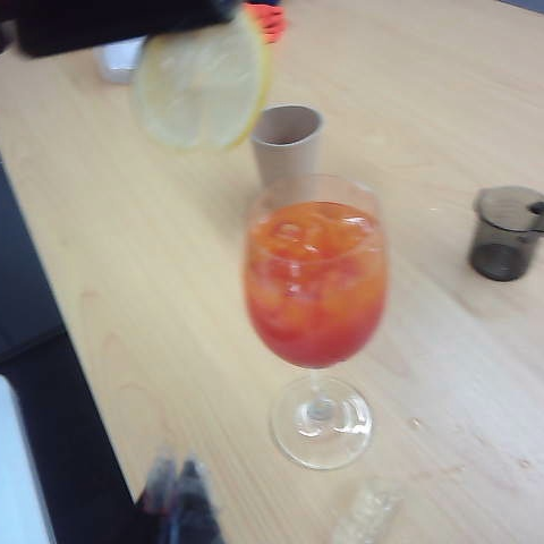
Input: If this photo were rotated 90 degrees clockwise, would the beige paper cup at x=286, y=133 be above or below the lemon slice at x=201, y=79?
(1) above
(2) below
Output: 2
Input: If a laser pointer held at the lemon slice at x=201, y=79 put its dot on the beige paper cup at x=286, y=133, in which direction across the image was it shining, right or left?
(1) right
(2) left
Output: 1
